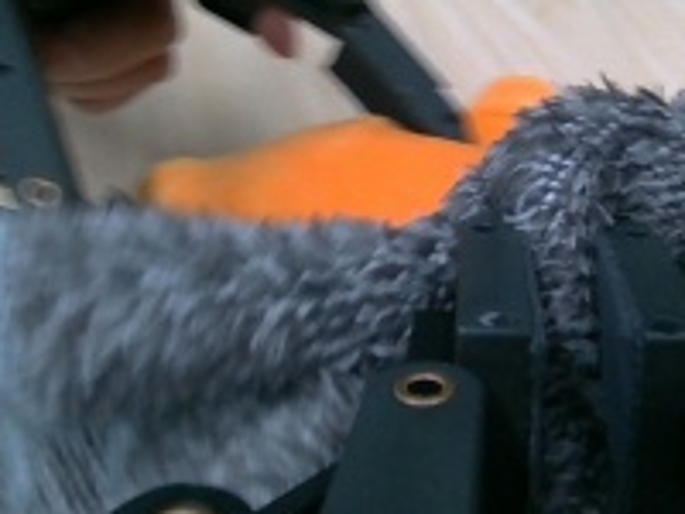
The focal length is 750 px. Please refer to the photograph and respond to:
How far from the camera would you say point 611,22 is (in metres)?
0.292

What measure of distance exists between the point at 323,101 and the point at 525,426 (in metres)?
0.232

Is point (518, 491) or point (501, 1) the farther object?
point (501, 1)

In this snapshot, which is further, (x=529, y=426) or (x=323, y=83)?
(x=323, y=83)

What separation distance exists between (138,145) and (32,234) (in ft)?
0.558

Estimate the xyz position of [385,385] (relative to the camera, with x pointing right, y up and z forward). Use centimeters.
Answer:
(0.4, -1.2, 7.1)

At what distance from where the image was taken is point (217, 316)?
103mm

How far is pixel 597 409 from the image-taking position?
0.085 metres

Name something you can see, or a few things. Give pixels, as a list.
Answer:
- orange plush toy (337, 169)

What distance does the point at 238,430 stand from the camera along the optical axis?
3.63 inches

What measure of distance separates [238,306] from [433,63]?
22.0 cm

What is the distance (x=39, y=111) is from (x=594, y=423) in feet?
0.368

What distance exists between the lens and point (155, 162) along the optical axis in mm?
282

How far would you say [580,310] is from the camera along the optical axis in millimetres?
89

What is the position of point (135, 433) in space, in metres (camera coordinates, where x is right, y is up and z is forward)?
(-0.024, -0.021, 0.095)

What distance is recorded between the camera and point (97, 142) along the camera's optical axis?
29.4 cm

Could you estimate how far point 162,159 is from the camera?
0.282m

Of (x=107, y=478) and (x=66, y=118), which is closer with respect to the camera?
(x=107, y=478)
